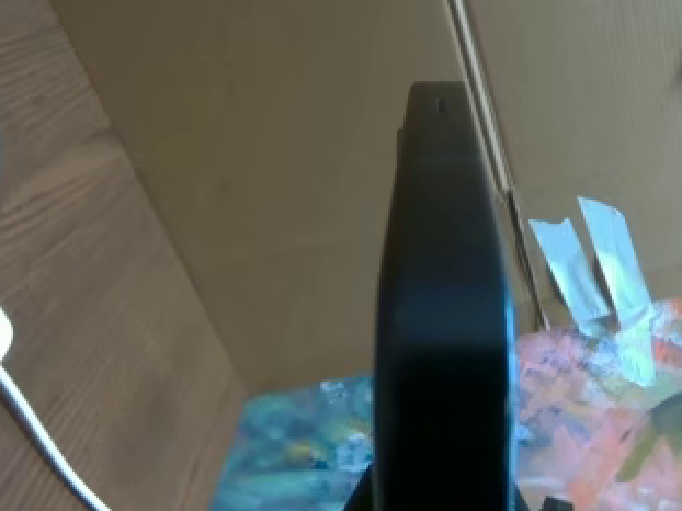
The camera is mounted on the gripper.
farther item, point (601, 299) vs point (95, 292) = Point (601, 299).
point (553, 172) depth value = 35.1 in.
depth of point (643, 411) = 42.0 in.
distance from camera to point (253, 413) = 45.6 in.
